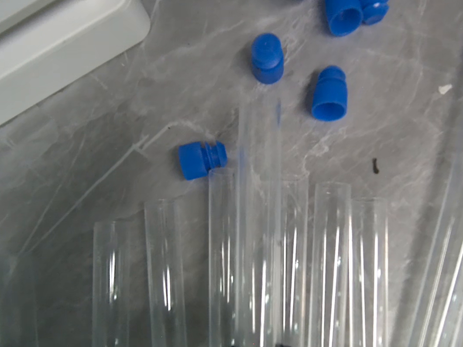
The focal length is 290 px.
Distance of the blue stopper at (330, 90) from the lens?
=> I'd estimate 127 mm.
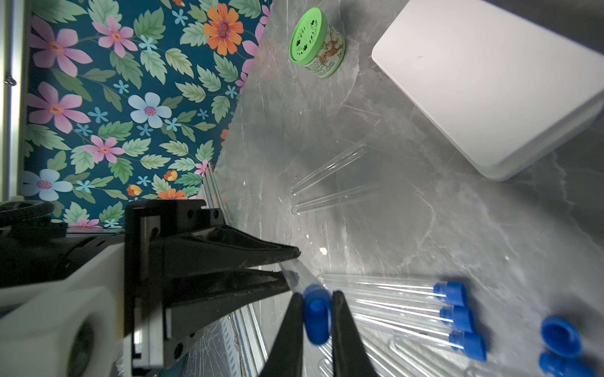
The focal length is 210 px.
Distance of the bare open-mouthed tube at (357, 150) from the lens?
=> I'd estimate 259 mm.
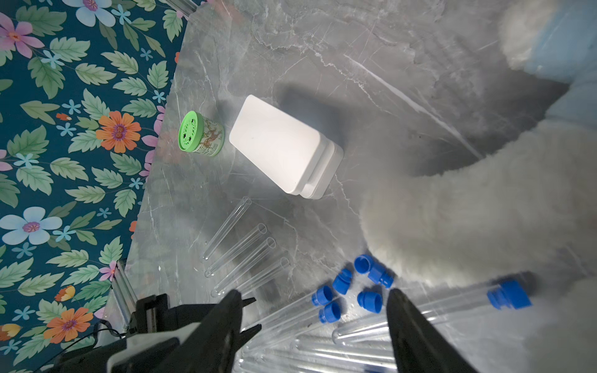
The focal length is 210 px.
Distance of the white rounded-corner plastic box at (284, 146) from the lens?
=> I'd estimate 221 mm.
